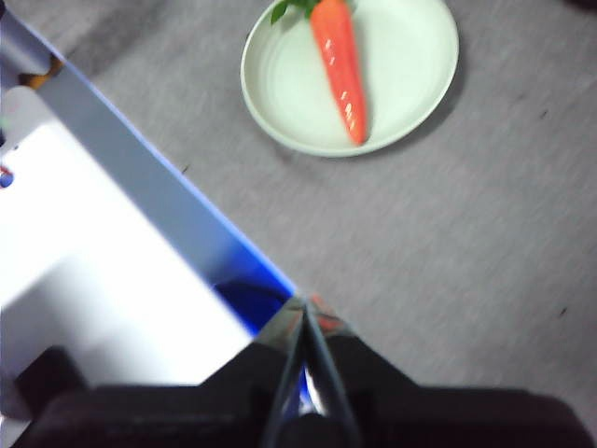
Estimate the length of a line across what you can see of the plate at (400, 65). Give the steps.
True span ~ 19.6 cm
Opposite edges: (240, 78), (452, 78)
Span in pixels = 452 - 240 = 212 px
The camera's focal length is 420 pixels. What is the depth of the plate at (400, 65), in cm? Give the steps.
Distance = focal length * true span / span in pixels = 420 * 19.6 / 212 = 38.8 cm
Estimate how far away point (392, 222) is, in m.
0.358
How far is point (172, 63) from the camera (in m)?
0.452
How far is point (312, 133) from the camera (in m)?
0.391
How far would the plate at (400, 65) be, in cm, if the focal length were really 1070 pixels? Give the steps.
Distance = focal length * true span / span in pixels = 1070 * 19.6 / 212 = 98.9 cm
